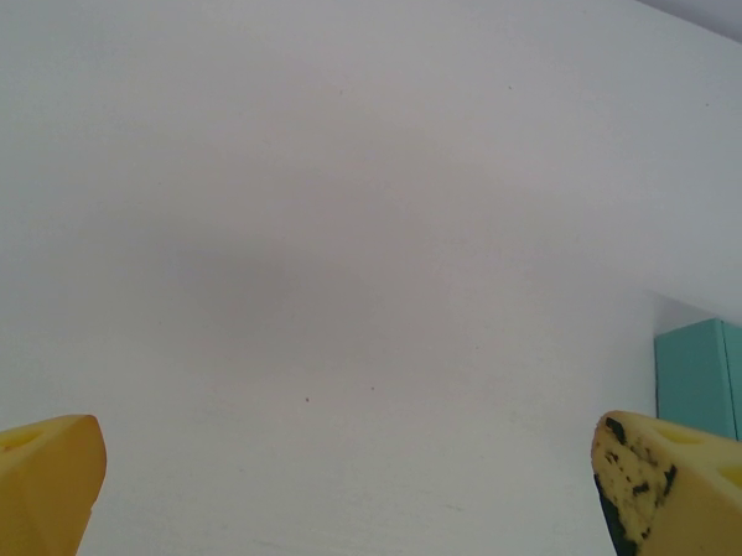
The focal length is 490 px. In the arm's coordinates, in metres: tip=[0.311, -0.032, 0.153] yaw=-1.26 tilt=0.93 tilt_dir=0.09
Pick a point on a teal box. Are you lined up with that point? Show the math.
Teal box: pixel (699, 357)
Going straight down, the gripper lands at: (262, 467)
Error right in the picture ≈ 0.232 m
Error up in the picture ≈ 0.056 m
Picture right, in the arm's axes = (cos(yaw), sin(yaw)) = (cos(-1.26), sin(-1.26)) = (0.306, -0.952)
Picture up, in the arm's axes = (-sin(yaw), cos(yaw)) = (0.952, 0.306)
Move = error right · picture right + error up · picture up = 0.232 · (0.306, -0.952) + 0.056 · (0.952, 0.306) = (0.124, -0.204) m
Target = tip + move = (0.311, -0.032) + (0.124, -0.204) = (0.435, -0.236) m
Distance to move = √(0.124² + (-0.204)²) = 0.239 m
Lined up (within 0.02 m)? 0.239 ≥ 0.02, so no
